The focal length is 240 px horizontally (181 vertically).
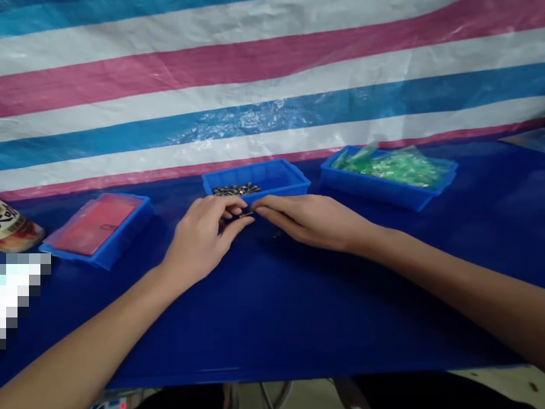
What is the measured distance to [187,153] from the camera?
455mm

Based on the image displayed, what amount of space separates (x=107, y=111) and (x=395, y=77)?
504 mm

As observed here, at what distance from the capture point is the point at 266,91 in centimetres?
43.3

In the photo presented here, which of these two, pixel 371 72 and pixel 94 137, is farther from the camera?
pixel 371 72

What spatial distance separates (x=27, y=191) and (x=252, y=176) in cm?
48.7

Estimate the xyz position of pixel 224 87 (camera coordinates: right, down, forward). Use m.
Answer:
(-0.087, -0.275, 0.407)

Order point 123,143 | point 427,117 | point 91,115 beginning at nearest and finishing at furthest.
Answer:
point 91,115
point 123,143
point 427,117

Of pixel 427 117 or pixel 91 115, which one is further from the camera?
pixel 427 117

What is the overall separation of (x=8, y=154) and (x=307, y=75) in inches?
23.40

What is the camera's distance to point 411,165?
0.383 metres

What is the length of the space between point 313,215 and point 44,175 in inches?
21.08

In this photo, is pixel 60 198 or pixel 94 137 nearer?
pixel 94 137

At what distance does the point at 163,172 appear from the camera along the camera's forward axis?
18.28 inches

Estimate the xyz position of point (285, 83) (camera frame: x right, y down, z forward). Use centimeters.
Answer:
(1.8, -28.2, 43.0)

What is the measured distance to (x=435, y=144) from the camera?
1.844 feet

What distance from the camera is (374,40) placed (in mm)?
390

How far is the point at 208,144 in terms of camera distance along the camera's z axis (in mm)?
457

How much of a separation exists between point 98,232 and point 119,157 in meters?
0.248

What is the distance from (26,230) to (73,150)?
0.729 ft

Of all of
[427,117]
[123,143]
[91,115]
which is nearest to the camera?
[91,115]

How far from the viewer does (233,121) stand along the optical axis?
1.501ft

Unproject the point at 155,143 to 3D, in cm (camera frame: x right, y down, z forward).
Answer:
(-23.9, -16.6, 44.2)

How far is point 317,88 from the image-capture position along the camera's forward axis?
17.61 inches
